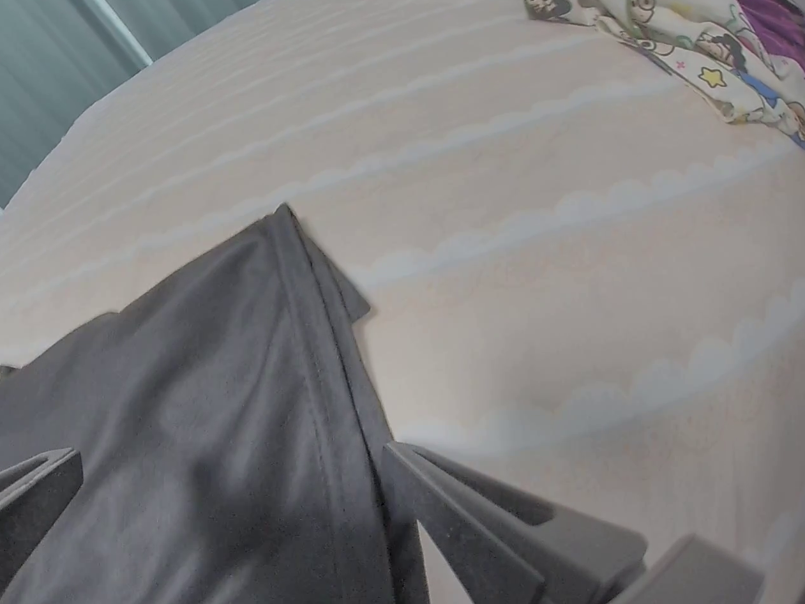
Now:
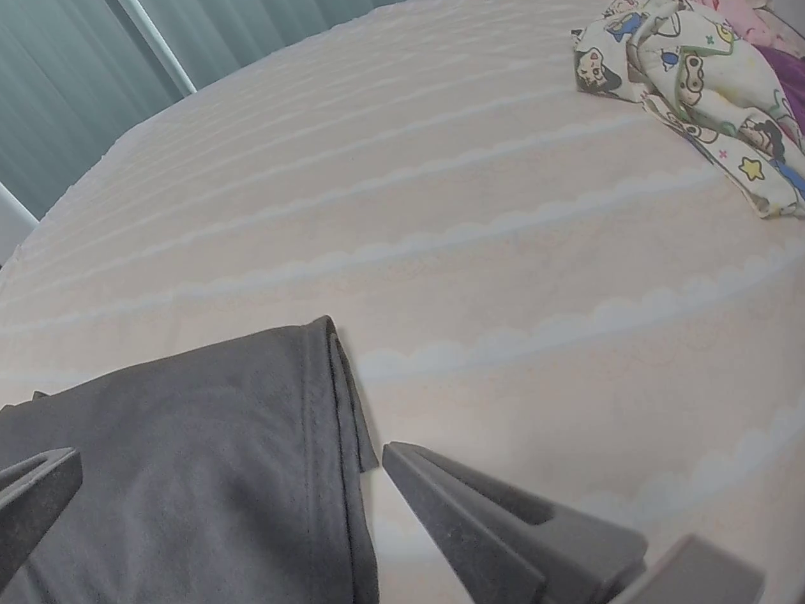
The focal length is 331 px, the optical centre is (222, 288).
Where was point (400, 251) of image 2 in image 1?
[355, 172]
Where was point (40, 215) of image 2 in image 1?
[4, 203]
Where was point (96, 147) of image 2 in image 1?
[56, 130]
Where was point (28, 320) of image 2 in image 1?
out of view
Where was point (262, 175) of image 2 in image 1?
[218, 125]
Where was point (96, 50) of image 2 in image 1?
[47, 31]
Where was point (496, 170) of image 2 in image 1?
[448, 91]
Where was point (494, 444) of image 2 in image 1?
[470, 342]
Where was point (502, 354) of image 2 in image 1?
[467, 253]
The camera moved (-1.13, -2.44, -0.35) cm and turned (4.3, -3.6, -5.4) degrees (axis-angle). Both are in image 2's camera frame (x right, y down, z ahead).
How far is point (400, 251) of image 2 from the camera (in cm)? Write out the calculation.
In image 1: (355, 172)
Lens distortion: too large to triangulate
Depth by eye ≈ 18.3 cm
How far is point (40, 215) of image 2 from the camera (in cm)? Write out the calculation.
In image 1: (4, 203)
Lens distortion: too large to triangulate
Depth by eye ≈ 219.9 cm
